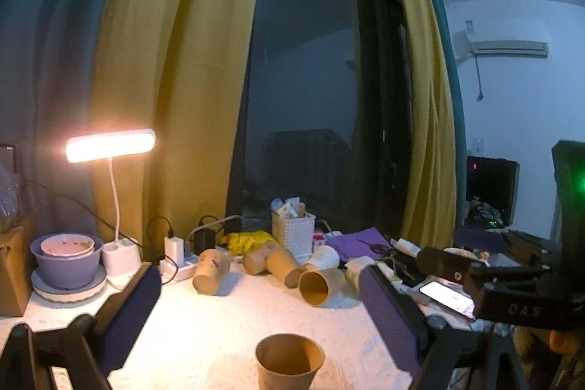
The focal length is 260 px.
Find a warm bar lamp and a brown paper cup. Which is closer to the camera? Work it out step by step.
Warm bar lamp: pixel (120, 255), depth ≈ 48.9 cm
Brown paper cup: pixel (281, 264), depth ≈ 55.5 cm
Compare the depths: 48.9 < 55.5
Closer: warm bar lamp
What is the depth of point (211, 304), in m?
0.455
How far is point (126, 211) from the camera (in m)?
0.514
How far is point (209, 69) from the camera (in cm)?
53.9
